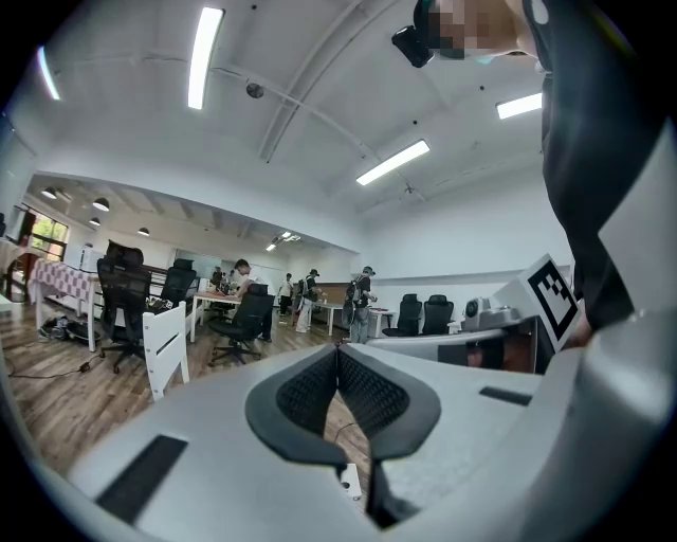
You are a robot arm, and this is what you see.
Q1. What is the distance between the camera and the point at column 472, row 252, in feet? Answer in a sentence.
A1. The range from the camera to the point at column 472, row 252 is 7.1 ft.

Q2. I want to know how far the point at column 225, row 263 is from the point at column 415, row 312. [feet] Answer in a sentence.
A2. The direct distance between the point at column 225, row 263 and the point at column 415, row 312 works out to 19.7 ft.

Q3. Report the depth value at the point at column 424, row 311. [feet] Answer in a sentence.
A3. From the lens, the point at column 424, row 311 is about 8.3 ft away.

